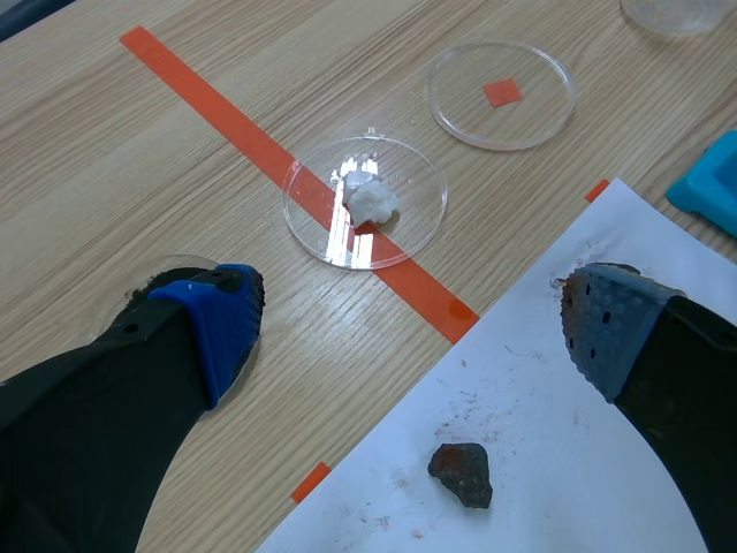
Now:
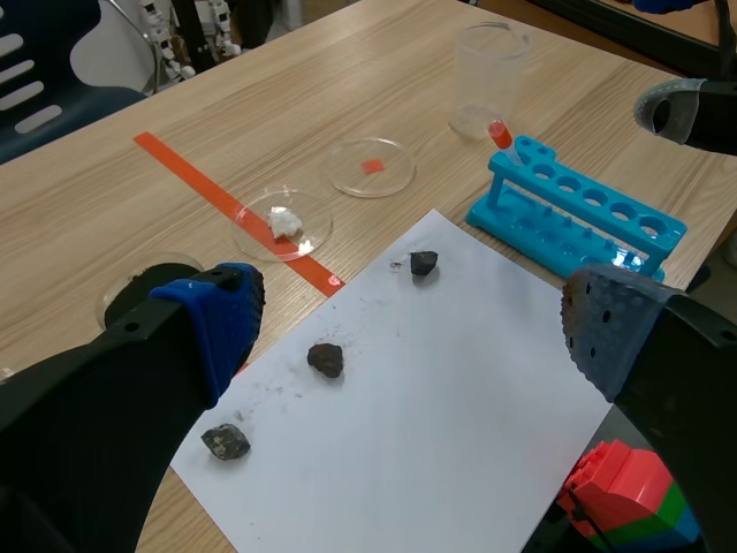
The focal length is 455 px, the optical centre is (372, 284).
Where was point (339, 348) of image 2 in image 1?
[482, 452]
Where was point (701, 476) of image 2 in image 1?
on the gripper
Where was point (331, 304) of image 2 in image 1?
[457, 357]
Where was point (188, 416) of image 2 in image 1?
on the gripper
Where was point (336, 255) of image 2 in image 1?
[458, 260]
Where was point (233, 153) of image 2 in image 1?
[276, 66]
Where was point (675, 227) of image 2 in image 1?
out of view
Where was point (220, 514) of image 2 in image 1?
out of view
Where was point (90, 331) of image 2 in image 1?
hidden
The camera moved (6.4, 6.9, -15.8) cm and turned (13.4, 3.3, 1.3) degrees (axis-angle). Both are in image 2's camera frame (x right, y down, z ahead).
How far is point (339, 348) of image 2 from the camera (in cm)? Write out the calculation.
Match in image 1: (482, 452)
Lens distortion: small
Corrected for the turn = (482, 452) rotated by (-13.4, -3.3, -1.3) degrees = (472, 581)
Shift in y = 581 - 348 = 233 px
Pixels from centre = 581 - 284 = 297 px
Depth = (focal length * move down - pixels from centre * move ahead) / shift = (455 * 6.9 - 297 * (-15.8)) / 233 = (3139.5 - (-4692.6)) / 233 = 7832.1 / 233 = 33.6 cm
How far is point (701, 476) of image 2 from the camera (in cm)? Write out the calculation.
Match in image 1: it moves with the camera, so can't triangulate
Estimated depth: about 8.0 cm
